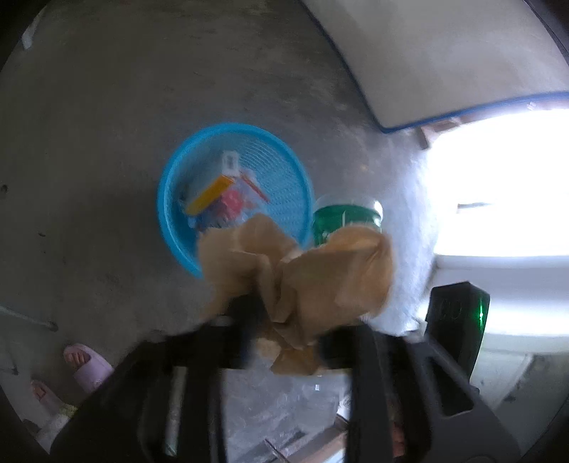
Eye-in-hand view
The estimated depth of the spot at x=334, y=74 from the camera is 776 mm.
The distance from the camera to the spot at x=417, y=131 comes out to 1232 mm.
Between the spot at x=303, y=150 and the spot at x=129, y=148, the one more in the foreground is the spot at x=129, y=148.
Depth-wise, the spot at x=174, y=300 exceeds the spot at x=225, y=258 by 326 mm.
The depth of the spot at x=144, y=313 is 390 mm.
The Euclidean distance from the spot at x=417, y=131 to the spot at x=129, y=148 measures 1622 mm.
The spot at x=144, y=313 and the spot at x=174, y=300 are 84 mm apart.
